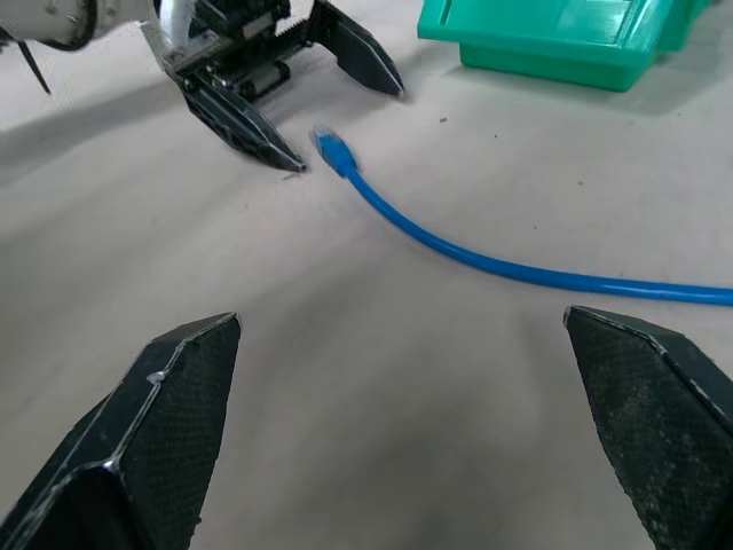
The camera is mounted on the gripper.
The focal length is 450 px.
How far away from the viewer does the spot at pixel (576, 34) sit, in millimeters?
191
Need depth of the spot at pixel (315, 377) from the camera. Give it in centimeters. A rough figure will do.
13
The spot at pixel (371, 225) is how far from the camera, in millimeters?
181
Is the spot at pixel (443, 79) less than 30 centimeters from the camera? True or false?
True.
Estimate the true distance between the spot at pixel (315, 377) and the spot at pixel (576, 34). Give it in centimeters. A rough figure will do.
18
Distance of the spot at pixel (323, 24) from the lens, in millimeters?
256
